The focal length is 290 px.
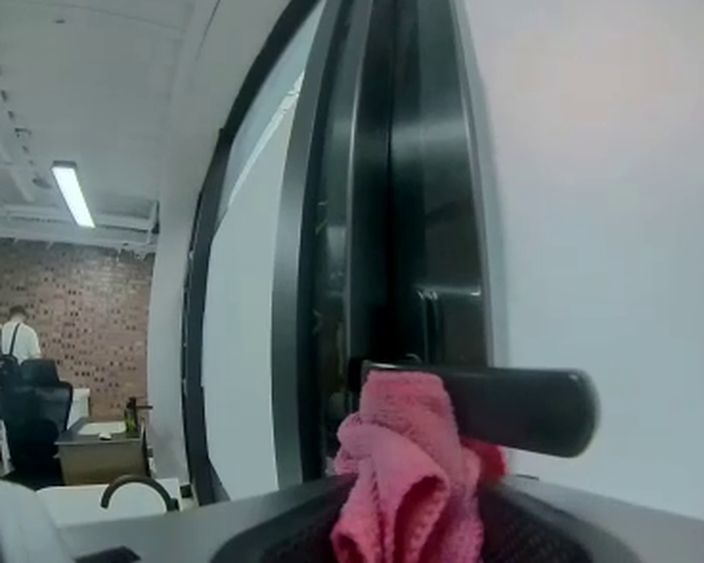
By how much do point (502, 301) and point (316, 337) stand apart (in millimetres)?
141

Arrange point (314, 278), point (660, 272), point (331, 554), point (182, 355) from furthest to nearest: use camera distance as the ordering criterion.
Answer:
point (182, 355), point (314, 278), point (660, 272), point (331, 554)

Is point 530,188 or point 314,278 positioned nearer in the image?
point 530,188

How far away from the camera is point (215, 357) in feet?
4.05

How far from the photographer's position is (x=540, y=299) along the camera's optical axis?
0.15m

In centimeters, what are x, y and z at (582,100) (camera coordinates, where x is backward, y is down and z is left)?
(-15.2, -13.9, -15.1)

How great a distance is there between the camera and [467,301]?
0.17 metres

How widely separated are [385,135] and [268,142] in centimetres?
87.6

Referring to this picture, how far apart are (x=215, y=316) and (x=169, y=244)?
197.9 cm

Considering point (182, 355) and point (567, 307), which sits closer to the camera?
point (567, 307)

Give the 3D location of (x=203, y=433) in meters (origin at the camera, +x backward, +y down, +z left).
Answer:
(-1.482, 0.810, 0.880)

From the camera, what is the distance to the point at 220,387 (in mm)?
1065

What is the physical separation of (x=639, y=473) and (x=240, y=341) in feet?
2.92

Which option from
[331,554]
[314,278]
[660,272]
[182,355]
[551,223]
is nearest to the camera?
[331,554]

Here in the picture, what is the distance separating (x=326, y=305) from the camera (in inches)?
8.84

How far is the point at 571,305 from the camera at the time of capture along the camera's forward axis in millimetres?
136

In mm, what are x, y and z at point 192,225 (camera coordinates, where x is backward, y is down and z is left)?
(-2892, -586, 1600)

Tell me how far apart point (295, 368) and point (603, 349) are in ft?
0.70

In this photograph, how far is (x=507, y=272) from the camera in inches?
6.88

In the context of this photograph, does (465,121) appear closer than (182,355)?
Yes

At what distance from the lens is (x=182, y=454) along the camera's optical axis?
2184 millimetres

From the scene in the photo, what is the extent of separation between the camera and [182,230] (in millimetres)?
2869

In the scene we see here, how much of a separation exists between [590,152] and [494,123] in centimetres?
8.7
